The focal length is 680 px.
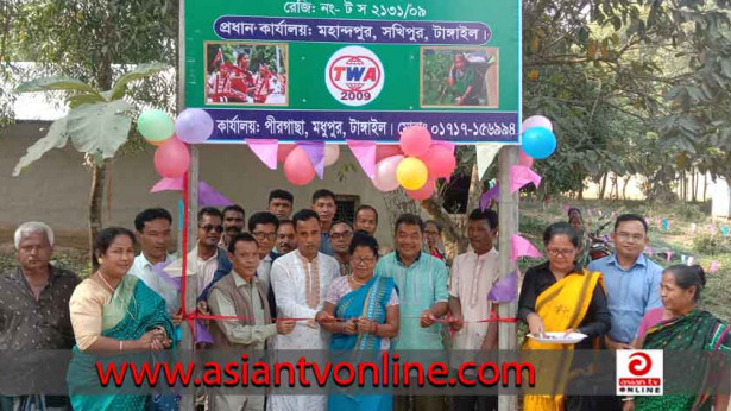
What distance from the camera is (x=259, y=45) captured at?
3528 mm

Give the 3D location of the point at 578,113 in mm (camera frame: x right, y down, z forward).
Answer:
(1850, -801, 5922)

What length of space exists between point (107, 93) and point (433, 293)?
2191mm

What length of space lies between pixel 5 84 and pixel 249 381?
7313 millimetres

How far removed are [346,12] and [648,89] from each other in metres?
3.75

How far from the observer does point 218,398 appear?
151 inches

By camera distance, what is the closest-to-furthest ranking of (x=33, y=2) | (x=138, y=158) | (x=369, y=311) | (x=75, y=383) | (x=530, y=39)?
(x=75, y=383) → (x=369, y=311) → (x=530, y=39) → (x=33, y=2) → (x=138, y=158)

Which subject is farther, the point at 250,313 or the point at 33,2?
the point at 33,2

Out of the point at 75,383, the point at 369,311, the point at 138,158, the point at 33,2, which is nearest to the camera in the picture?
the point at 75,383

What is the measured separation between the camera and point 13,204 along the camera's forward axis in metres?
10.9

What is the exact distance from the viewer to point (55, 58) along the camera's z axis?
740cm

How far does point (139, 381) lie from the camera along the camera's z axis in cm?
343

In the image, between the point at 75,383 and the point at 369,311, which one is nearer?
the point at 75,383

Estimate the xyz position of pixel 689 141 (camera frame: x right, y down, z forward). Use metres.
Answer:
(2.05, -0.40, 4.31)

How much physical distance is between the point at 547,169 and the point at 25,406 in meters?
4.41

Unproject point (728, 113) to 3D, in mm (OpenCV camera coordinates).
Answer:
(2519, -640, 4738)

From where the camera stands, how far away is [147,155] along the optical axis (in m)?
11.1

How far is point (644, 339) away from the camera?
3623 millimetres

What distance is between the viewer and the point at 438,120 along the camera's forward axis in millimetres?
3620

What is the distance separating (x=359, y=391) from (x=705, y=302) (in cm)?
888

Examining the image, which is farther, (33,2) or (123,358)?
(33,2)

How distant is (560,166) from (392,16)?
2215mm

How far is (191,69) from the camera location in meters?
3.48
